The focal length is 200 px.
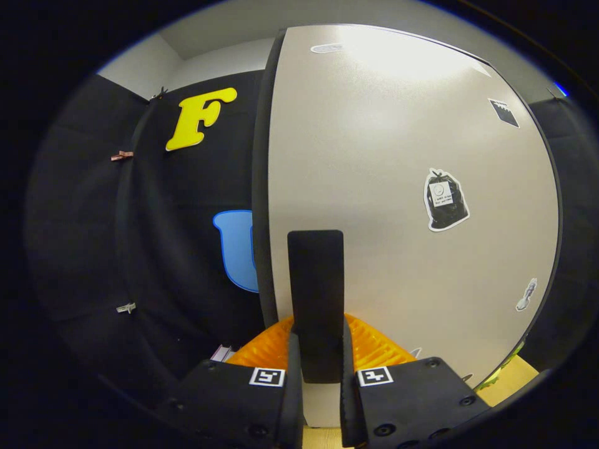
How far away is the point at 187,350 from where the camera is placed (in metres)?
0.605

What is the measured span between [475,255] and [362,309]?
116mm

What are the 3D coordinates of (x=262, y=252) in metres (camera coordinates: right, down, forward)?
(-0.030, 0.026, 0.165)

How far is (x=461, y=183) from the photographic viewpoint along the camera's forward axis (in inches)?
5.03

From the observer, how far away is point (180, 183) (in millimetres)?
637

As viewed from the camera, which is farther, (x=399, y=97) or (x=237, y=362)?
(x=399, y=97)

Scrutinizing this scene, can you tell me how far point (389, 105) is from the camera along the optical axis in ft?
0.448

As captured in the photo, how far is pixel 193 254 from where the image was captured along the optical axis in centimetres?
63.4

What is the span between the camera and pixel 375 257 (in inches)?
5.70

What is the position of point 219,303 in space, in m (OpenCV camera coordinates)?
(-0.286, 0.310, 0.630)

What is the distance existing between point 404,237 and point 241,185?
0.590 m

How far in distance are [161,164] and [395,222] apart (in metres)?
0.833

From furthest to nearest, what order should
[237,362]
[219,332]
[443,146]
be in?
[219,332] → [443,146] → [237,362]

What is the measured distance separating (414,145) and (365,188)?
0.062 m

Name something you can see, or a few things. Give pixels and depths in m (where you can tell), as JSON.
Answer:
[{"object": "dark upright handle", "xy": [316, 305], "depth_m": 0.114}, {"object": "small dark square sticker", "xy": [503, 113]}, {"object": "black trash-bag sticker", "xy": [446, 200], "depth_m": 0.132}]

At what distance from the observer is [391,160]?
139mm

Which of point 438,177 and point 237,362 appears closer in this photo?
point 237,362

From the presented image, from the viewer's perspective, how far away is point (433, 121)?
0.130 metres
